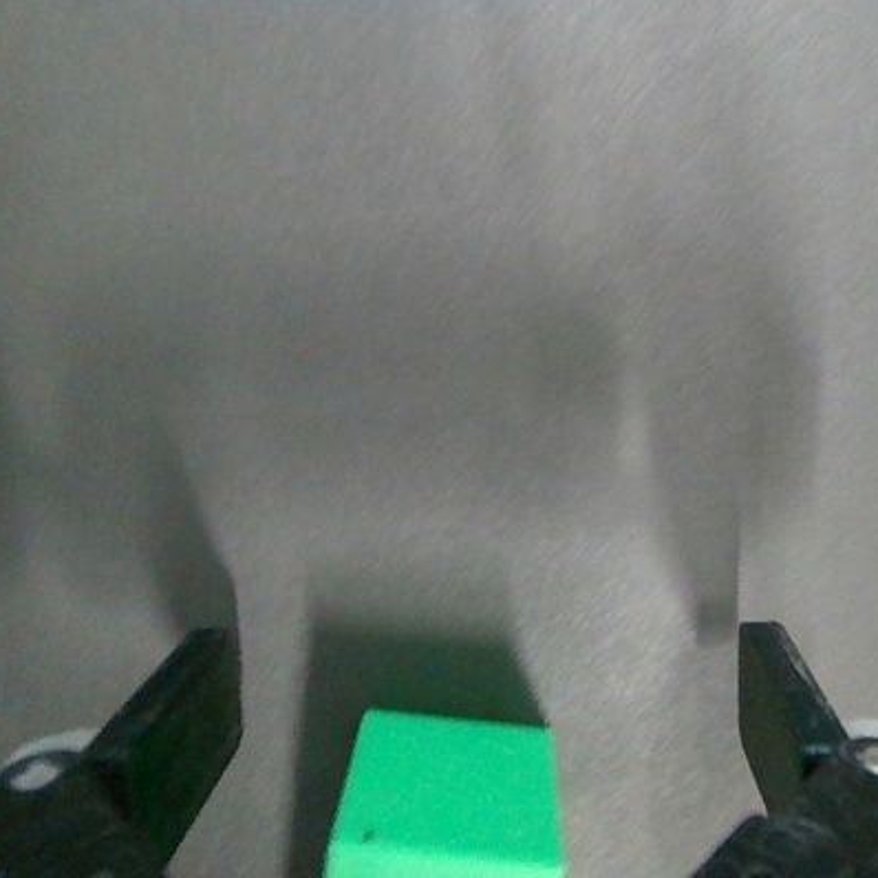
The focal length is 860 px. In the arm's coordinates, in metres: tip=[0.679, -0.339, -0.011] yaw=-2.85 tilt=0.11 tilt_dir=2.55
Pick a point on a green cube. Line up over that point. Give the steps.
Green cube: pixel (453, 790)
Where the gripper would land: (491, 681)
Gap right in the image ≈ -0.006 m
Gap up in the image ≈ -0.003 m
Image right, in the arm's axes = (cos(yaw), sin(yaw)) = (cos(-2.85), sin(-2.85)) = (-0.958, -0.287)
Image up, in the arm's axes = (-sin(yaw), cos(yaw)) = (0.287, -0.958)
Move = gap right · image right + gap up · image up = -0.006 · (-0.958, -0.287) + (-0.003) · (0.287, -0.958) = (0.005, 0.005) m
Target = tip + move = (0.679, -0.339) + (0.005, 0.005) = (0.684, -0.334) m
Distance to move = √(0.005² + 0.005²) = 0.007 m
Lined up already (within 0.02 m)? 0.007 < 0.02, so yes
